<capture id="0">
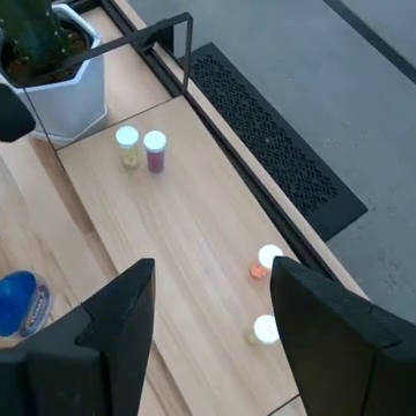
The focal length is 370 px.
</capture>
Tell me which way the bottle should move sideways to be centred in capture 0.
Right.
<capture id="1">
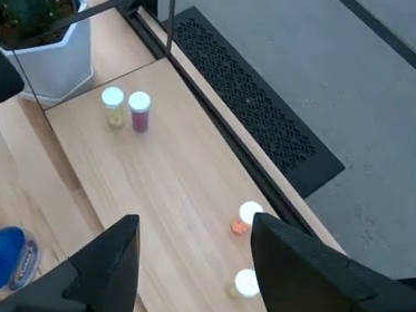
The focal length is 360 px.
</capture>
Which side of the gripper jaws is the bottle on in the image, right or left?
Left.
